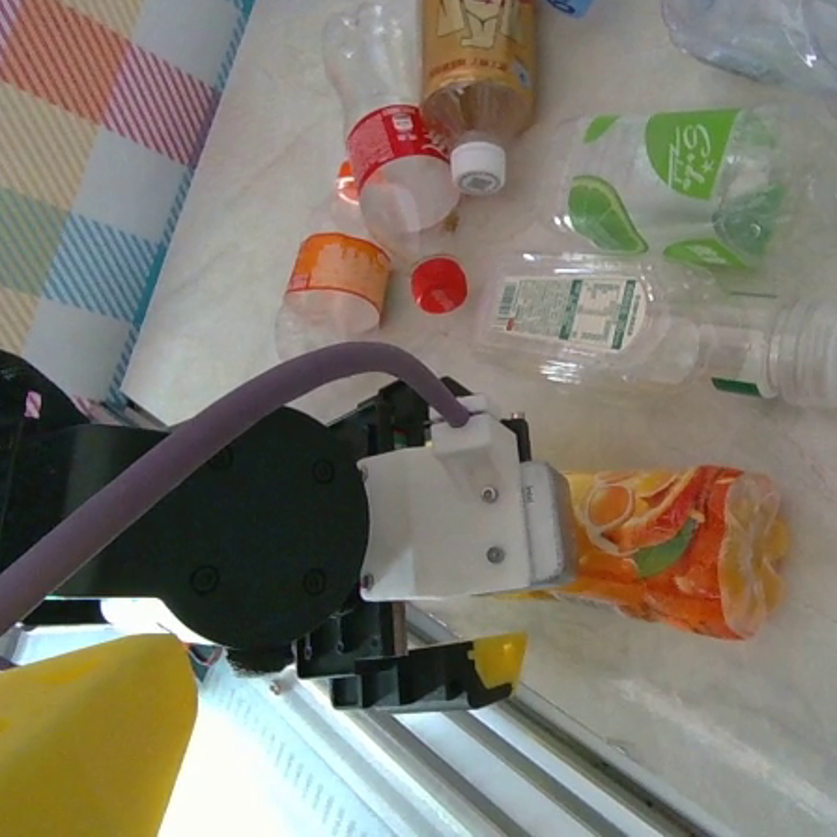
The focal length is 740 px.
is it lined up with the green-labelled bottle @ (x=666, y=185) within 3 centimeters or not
No
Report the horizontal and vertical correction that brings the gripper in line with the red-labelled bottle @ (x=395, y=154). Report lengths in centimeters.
Left by 7.8 centimeters and up by 0.9 centimeters
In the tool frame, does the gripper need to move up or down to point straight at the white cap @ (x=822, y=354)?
Down
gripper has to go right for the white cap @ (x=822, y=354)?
Yes
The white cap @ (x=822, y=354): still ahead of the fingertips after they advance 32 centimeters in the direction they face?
No
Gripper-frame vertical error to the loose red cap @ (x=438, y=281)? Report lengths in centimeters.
Down by 4.8 centimeters
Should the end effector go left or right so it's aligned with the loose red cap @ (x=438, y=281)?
Left
